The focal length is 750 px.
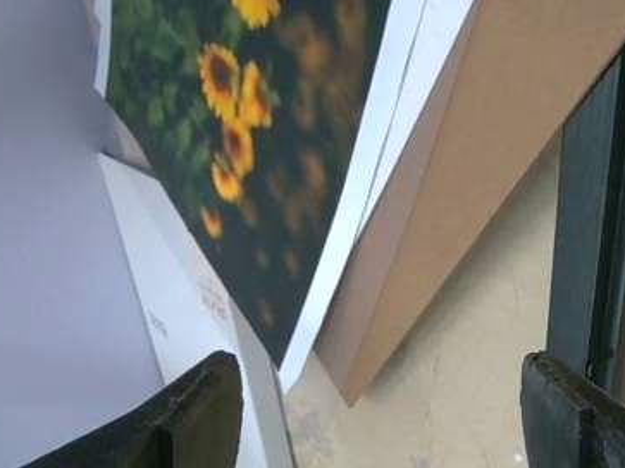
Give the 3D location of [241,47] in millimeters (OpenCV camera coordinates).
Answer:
(-34, -91, 382)

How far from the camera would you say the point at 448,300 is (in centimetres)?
33.7

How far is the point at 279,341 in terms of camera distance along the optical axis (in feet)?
1.401

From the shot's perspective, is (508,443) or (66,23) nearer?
(508,443)

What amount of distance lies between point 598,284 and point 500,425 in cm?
12.7

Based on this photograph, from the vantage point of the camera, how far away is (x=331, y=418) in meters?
0.477

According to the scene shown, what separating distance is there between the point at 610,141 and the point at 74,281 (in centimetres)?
55.9

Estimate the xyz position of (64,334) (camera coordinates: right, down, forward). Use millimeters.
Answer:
(-219, 91, 686)

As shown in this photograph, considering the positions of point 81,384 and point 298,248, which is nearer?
point 298,248

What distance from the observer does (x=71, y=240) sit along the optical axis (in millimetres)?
671

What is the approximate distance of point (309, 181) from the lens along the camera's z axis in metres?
0.358

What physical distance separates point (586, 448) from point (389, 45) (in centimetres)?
20.7

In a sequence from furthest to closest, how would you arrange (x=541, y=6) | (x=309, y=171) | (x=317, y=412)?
(x=317, y=412) > (x=309, y=171) > (x=541, y=6)

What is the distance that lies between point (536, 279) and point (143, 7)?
1.008 ft

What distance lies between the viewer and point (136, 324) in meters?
0.723

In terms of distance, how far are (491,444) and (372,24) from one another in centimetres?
19.8

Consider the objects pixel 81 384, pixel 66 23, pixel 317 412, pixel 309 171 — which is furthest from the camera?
pixel 81 384

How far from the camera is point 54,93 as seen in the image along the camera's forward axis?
0.635m

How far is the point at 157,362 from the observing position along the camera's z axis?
74.6 cm

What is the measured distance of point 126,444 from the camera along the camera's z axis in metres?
0.096

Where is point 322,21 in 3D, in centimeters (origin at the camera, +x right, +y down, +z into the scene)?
(0.5, -8.6, 31.2)

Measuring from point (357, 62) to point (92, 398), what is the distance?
1.711 feet

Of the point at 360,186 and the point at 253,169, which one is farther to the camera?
the point at 253,169
